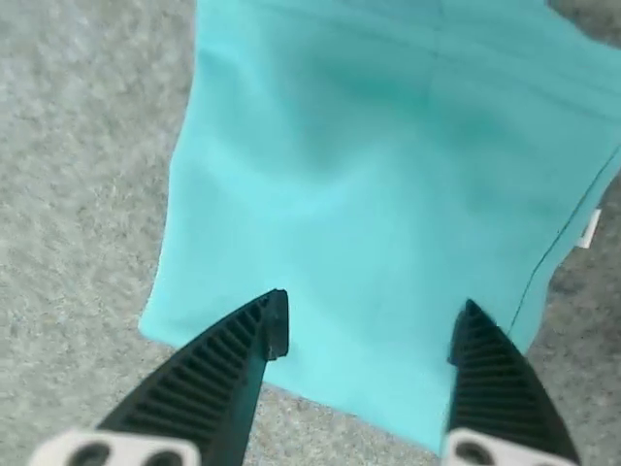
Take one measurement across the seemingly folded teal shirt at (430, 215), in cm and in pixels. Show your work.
Physical size ≈ 16.5 cm
Edges: (170, 169), (577, 242)
Size in the image = sqrt((577 - 170)^2 + (242 - 169)^2) = 413 px
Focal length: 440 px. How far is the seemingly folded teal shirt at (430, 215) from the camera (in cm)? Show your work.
Distance from the camera = focal length * physical size / size in the image = 440 * 16.5 / 413 = 17.6 cm
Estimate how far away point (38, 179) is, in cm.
20.3
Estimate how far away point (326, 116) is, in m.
0.162
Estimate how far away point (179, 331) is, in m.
0.208
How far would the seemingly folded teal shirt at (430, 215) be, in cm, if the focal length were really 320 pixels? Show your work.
Distance from the camera = focal length * physical size / size in the image = 320 * 16.5 / 413 = 12.8 cm
